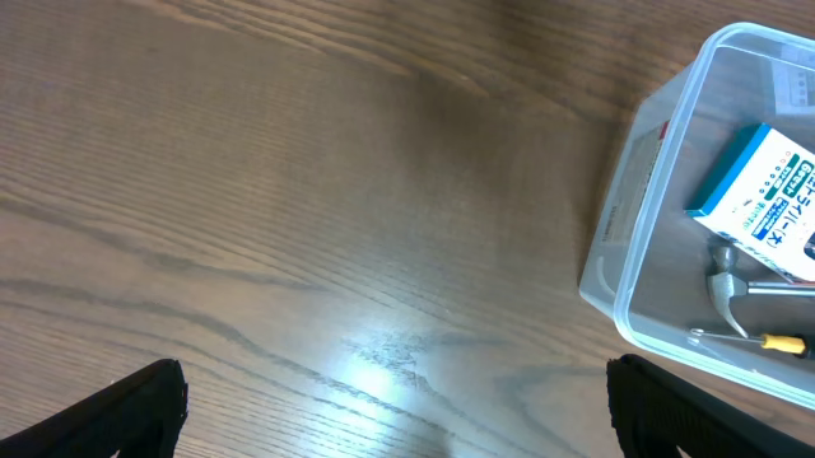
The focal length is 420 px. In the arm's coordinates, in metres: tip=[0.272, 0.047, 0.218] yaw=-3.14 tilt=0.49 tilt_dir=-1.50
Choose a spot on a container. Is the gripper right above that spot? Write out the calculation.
Container: pixel (745, 84)
Spot straight below the gripper: (420, 282)
Gap right in the image ≈ 0.231 m
Gap up in the image ≈ 0.147 m
Image right, in the arm's axes = (cos(yaw), sin(yaw)) = (cos(-3.14), sin(-3.14)) = (-1.000, -0.002)
Image up, in the arm's axes = (-sin(yaw), cos(yaw)) = (0.002, -1.000)
Move = gap right · image right + gap up · image up = 0.231 · (-1.000, -0.002) + 0.147 · (0.002, -1.000) = (-0.231, -0.147) m
Target = tip + move = (0.272, 0.047) + (-0.231, -0.147) = (0.041, -0.100) m
Distance to move = √((-0.231)² + (-0.147)²) = 0.274 m
Lined up (within 0.02 m)? 0.274 ≥ 0.02, so no
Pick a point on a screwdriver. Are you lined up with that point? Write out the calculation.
Screwdriver: pixel (791, 344)
Spot straight below the gripper: (420, 282)
Gap right in the image ≈ 0.274 m
Gap up in the image ≈ -0.040 m
Image right, in the arm's axes = (cos(yaw), sin(yaw)) = (cos(-3.14), sin(-3.14)) = (-1.000, -0.002)
Image up, in the arm's axes = (-sin(yaw), cos(yaw)) = (0.002, -1.000)
Move = gap right · image right + gap up · image up = 0.274 · (-1.000, -0.002) + (-0.040) · (0.002, -1.000) = (-0.274, 0.039) m
Target = tip + move = (0.272, 0.047) + (-0.274, 0.039) = (-0.002, 0.086) m
Distance to move = √((-0.274)² + 0.039²) = 0.277 m
Lined up (within 0.02 m)? 0.277 ≥ 0.02, so no
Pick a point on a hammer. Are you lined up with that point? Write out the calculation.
Hammer: pixel (729, 286)
Spot straight below the gripper: (420, 282)
Gap right in the image ≈ 0.234 m
Gap up in the image ≈ 0.001 m
Image right, in the arm's axes = (cos(yaw), sin(yaw)) = (cos(-3.14), sin(-3.14)) = (-1.000, -0.002)
Image up, in the arm's axes = (-sin(yaw), cos(yaw)) = (0.002, -1.000)
Move = gap right · image right + gap up · image up = 0.234 · (-1.000, -0.002) + 0.001 · (0.002, -1.000) = (-0.234, -0.001) m
Target = tip + move = (0.272, 0.047) + (-0.234, -0.001) = (0.038, 0.046) m
Distance to move = √((-0.234)² + (-0.001)²) = 0.234 m
Lined up (within 0.02 m)? 0.234 ≥ 0.02, so no
